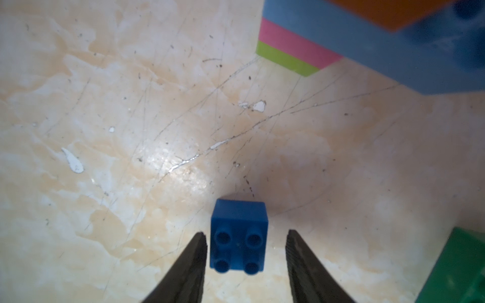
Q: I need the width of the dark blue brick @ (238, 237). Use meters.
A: Around 0.03 m across.
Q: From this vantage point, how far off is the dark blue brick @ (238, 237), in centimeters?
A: Looks like 9 cm.
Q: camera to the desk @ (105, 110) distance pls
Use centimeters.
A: Approximately 10 cm.
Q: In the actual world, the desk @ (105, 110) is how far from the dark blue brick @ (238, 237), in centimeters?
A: About 10 cm apart.
